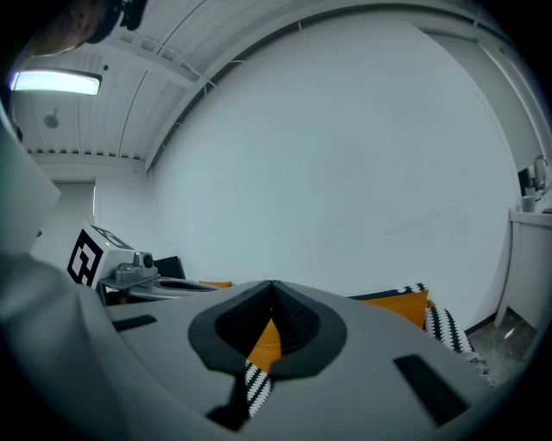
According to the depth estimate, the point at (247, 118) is 31.3 in from the camera.
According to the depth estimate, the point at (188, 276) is 52.6 in from the camera.
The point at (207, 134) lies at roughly 39.7 in from the camera.
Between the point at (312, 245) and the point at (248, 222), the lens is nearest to the point at (312, 245).
